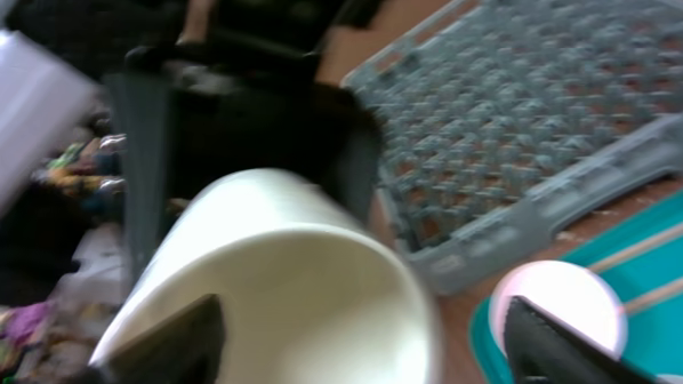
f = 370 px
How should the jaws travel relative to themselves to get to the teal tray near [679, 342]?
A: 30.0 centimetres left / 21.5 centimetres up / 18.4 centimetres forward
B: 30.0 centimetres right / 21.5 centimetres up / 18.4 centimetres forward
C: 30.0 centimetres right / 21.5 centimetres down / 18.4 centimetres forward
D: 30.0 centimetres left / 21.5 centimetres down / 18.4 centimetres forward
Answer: C
